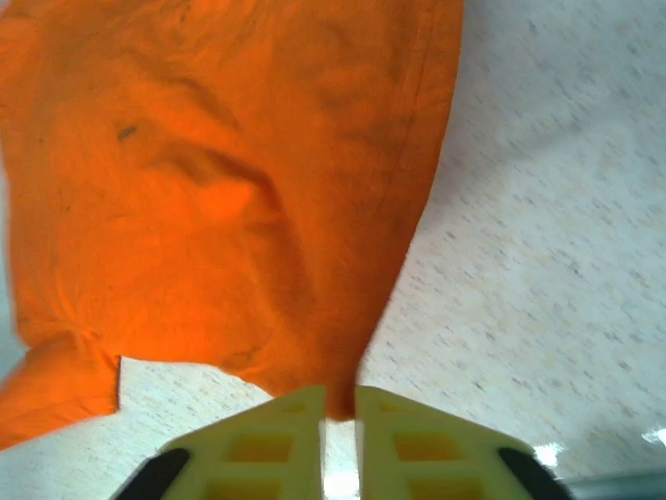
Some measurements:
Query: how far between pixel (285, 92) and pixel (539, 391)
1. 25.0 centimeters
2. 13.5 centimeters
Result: 1. 25.0 centimeters
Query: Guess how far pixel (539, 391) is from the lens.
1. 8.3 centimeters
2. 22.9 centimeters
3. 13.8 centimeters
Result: 2. 22.9 centimeters
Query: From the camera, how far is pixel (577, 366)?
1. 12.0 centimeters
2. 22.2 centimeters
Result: 2. 22.2 centimeters
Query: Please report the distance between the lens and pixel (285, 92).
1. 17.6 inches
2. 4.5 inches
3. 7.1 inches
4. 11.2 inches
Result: 4. 11.2 inches
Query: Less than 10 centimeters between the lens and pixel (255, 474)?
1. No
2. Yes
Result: 2. Yes
